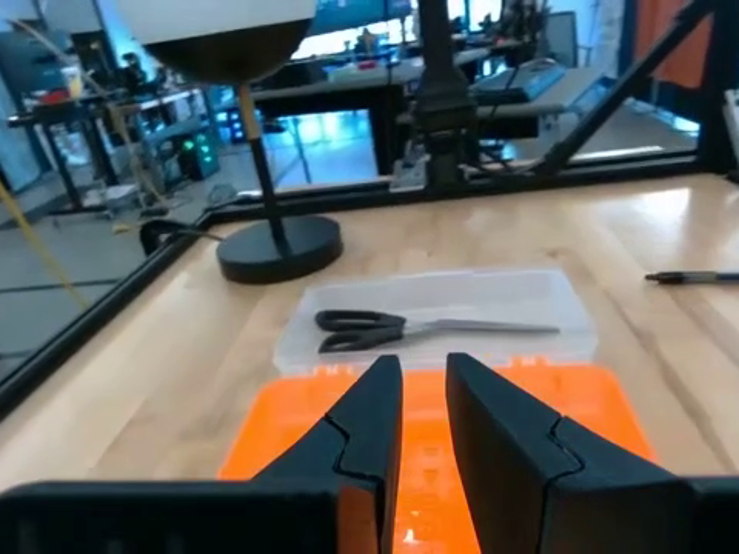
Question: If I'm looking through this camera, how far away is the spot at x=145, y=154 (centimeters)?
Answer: 440.4

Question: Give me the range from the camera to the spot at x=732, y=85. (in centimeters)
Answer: 63.6

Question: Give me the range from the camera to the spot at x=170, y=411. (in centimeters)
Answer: 38.0

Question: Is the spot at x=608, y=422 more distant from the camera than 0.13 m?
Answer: Yes

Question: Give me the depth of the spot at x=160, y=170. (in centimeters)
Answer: 464.2

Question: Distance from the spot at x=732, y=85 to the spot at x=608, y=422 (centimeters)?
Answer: 59.2

